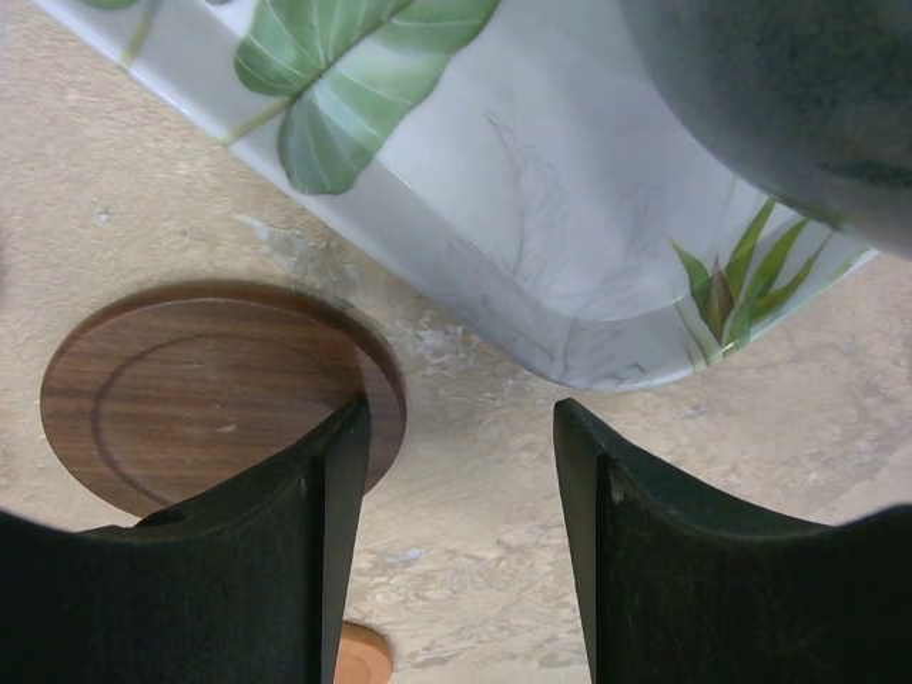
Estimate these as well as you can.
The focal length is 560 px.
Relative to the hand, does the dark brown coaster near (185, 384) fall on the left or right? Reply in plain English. Easy: left.
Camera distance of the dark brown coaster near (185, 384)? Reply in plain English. About 13.6 centimetres from the camera.
